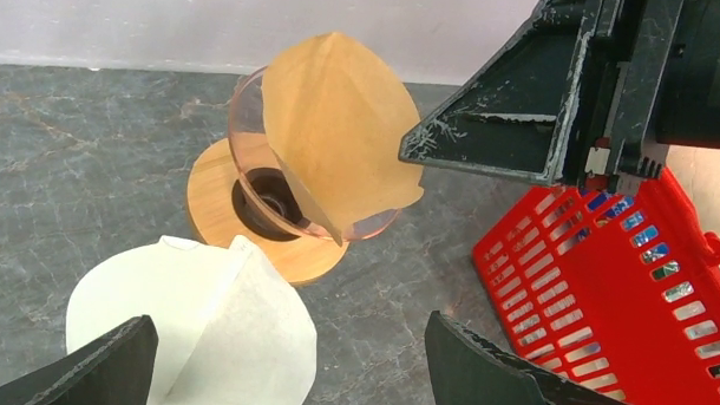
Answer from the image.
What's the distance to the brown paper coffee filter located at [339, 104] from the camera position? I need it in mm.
276mm.

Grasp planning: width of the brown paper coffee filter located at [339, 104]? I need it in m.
0.083m.

